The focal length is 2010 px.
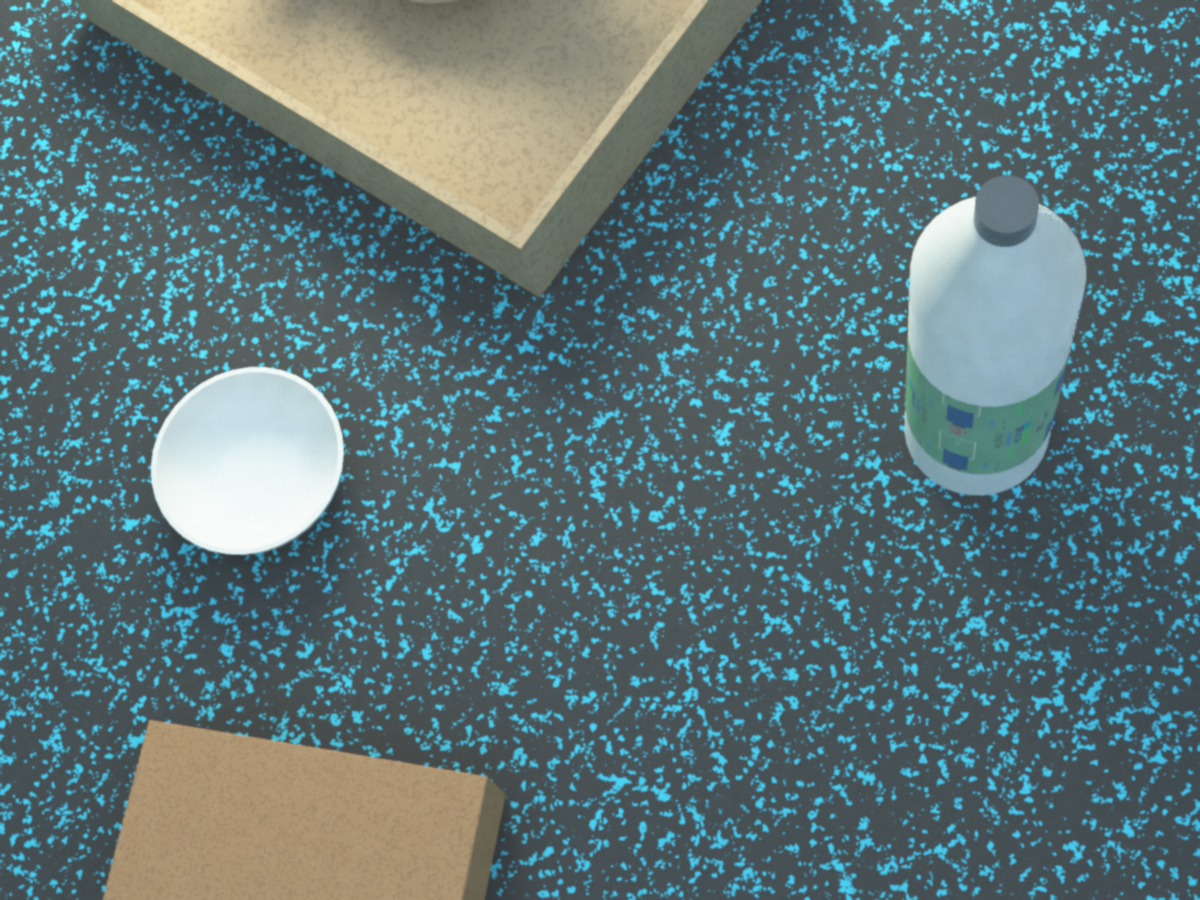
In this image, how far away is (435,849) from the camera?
44.78 inches

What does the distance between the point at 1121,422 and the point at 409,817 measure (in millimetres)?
491

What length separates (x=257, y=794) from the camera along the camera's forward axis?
1.161 metres

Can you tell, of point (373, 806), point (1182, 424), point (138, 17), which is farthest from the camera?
point (138, 17)

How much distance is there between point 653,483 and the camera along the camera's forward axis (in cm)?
125.7

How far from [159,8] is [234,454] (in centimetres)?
34.5

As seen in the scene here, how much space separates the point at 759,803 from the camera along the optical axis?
1183 millimetres

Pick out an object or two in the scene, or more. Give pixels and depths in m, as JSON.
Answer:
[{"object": "bottle", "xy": [989, 336], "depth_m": 1.004}]

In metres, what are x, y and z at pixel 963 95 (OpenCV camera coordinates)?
(0.238, -0.232, 1.317)

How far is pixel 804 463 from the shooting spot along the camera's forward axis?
1248 mm

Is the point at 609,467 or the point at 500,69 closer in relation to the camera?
the point at 609,467

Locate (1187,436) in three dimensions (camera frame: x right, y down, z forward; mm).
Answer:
(357, -8, 1222)

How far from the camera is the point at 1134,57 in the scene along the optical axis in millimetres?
1311

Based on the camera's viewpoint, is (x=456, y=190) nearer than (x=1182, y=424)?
No

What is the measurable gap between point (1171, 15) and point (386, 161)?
521mm

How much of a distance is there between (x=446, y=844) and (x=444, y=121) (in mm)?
497

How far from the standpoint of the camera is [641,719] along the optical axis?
1.208m

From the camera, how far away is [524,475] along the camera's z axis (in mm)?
1270
